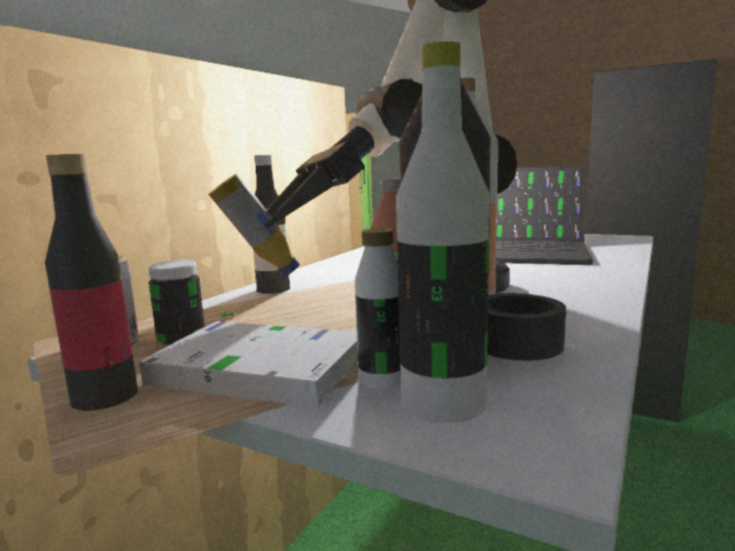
The bottle at (378,311) and the book at (255,362): distance (centimetres)?
Answer: 13.4 cm
What's the range from the camera to point (83,201) (centimetres)?
Answer: 45.4 cm
Next, the distance between point (535,173) and point (658,321). Give it in centimetres.
Answer: 127.9 cm
